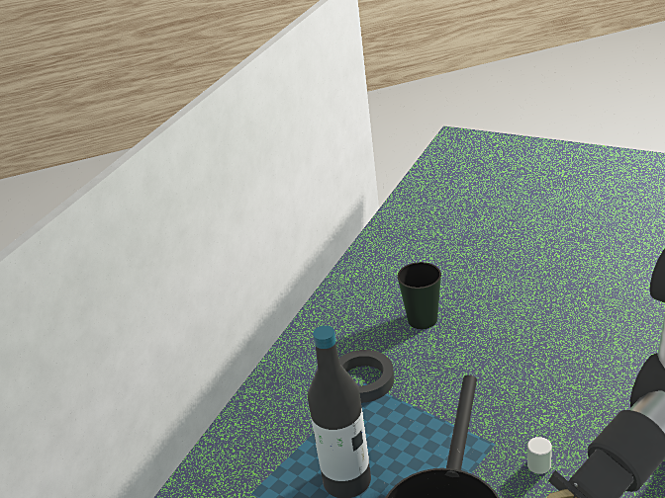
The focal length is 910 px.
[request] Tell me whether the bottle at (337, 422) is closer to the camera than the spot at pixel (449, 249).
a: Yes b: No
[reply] a
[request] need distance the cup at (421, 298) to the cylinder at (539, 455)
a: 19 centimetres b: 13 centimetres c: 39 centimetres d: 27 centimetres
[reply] c
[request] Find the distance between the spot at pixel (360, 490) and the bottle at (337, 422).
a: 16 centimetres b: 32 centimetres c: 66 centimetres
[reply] a
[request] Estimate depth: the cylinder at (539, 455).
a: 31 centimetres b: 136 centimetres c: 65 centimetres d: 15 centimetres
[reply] b
